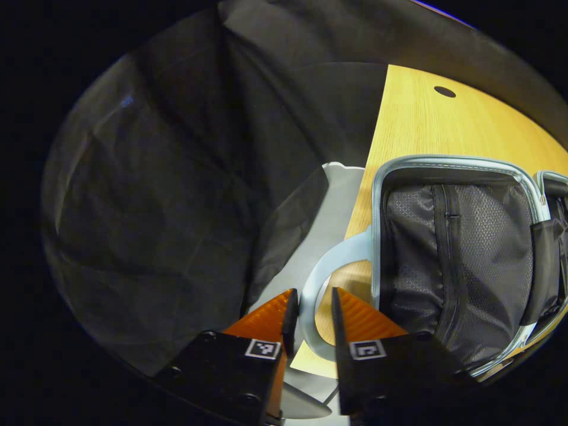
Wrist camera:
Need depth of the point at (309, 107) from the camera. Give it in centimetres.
59.4
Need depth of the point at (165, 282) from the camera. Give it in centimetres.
38.7
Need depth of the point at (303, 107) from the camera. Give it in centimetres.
60.1
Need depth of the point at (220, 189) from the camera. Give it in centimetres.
48.1
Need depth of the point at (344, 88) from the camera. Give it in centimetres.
46.7
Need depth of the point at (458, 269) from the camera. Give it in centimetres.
11.4
